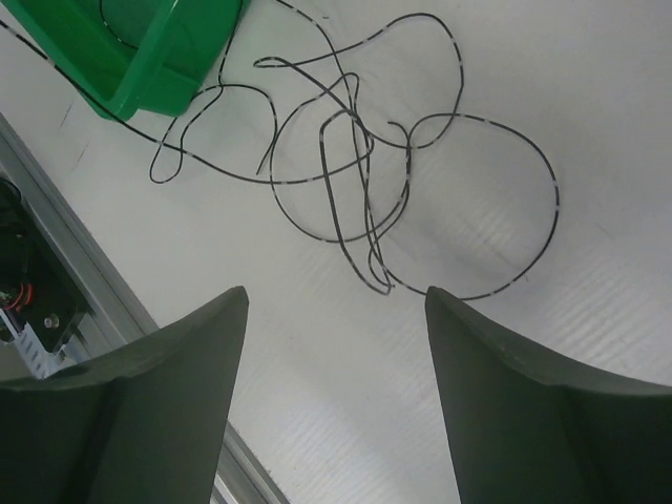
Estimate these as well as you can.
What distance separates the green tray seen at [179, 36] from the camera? About 252 mm from the camera.
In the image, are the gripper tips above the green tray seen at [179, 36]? No.
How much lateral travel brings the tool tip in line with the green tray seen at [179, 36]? Approximately 97 mm to the left.
